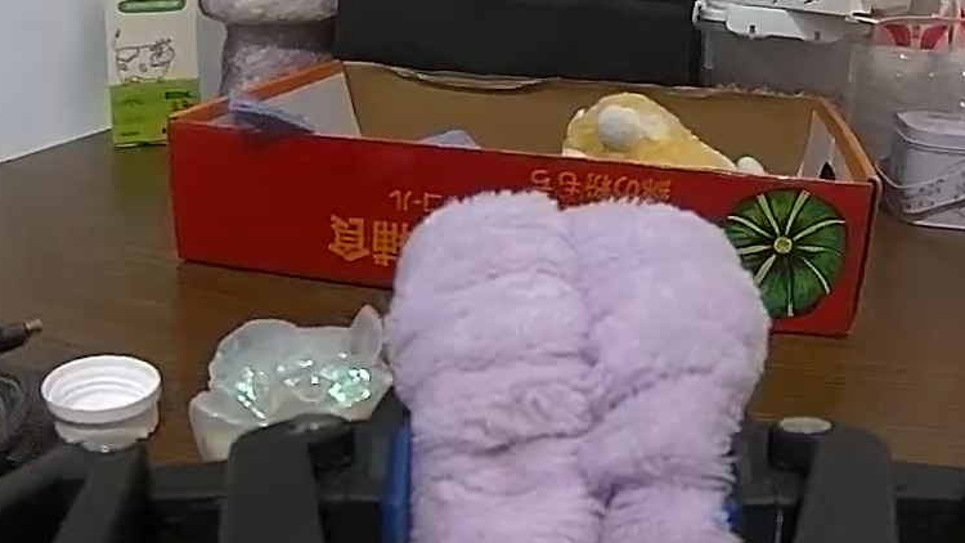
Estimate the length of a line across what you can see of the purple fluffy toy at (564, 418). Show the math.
Real span ≈ 3.9 cm
Endpoints: (411, 418), (744, 418)
Span in pixels = 744 - 411 = 333 px
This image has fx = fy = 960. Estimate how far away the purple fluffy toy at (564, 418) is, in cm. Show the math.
Depth = focal length × real span / span in pixels = 960 × 3.9 / 333 = 11.2 cm
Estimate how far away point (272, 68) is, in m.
0.71
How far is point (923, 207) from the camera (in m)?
0.59
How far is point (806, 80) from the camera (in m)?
0.63
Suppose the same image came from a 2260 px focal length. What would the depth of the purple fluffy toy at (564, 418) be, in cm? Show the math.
Depth = focal length × real span / span in pixels = 2260 × 3.9 / 333 = 26.5 cm
